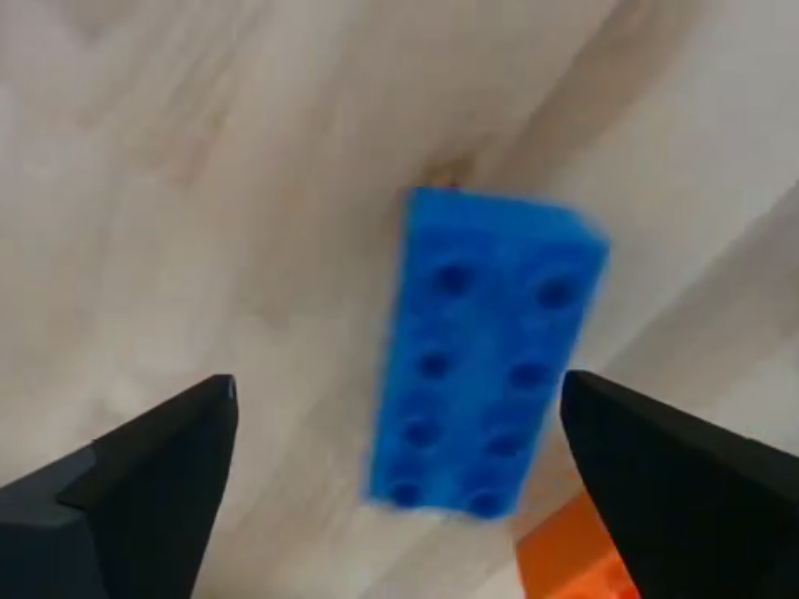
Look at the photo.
<question>how wide the blue block is?</question>
<answer>approximately 32 mm</answer>
<question>How long is the blue block?</question>
<answer>approximately 66 mm</answer>
<question>Let me know the depth of the blue block.</question>
<answer>approximately 97 mm</answer>
